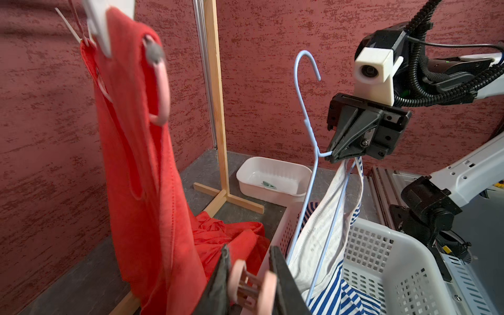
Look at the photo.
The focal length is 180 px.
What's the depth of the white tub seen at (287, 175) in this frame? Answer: 67.0 cm
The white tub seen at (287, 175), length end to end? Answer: 24.8 cm
